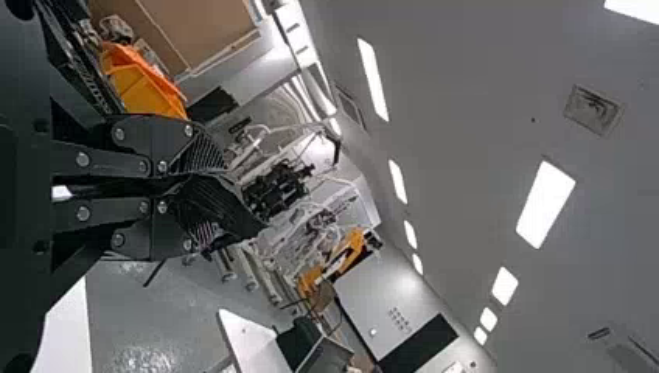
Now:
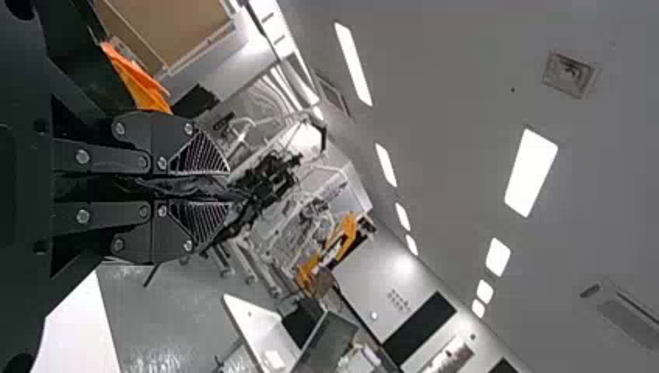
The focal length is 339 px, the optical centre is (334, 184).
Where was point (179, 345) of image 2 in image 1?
[173, 350]
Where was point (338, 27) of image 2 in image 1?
[360, 42]
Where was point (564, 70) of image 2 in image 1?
[588, 105]
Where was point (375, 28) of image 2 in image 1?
[397, 47]
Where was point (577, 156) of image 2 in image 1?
[595, 193]
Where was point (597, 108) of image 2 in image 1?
[620, 146]
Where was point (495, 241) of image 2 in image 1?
[503, 270]
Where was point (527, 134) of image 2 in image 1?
[544, 166]
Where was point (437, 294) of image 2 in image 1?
[439, 316]
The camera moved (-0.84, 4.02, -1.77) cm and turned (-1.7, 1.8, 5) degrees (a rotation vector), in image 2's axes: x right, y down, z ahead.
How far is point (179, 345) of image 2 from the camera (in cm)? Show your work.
Same point in image 1: (173, 350)
Lens distortion: small
With the camera's turn undone = (173, 350) rotated by (1.7, -1.8, -5) degrees = (177, 354)
Disparity in y = 354 − 345 = 9 px, too small to triangulate
Depth ≈ 199.3 cm
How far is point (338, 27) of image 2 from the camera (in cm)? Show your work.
Same point in image 1: (360, 42)
Lens distortion: small
With the camera's turn undone = (360, 42) rotated by (1.7, -1.8, -5) degrees = (337, 29)
Disparity in y = 29 − 27 = 2 px, too small to triangulate
Depth ≈ 389.3 cm
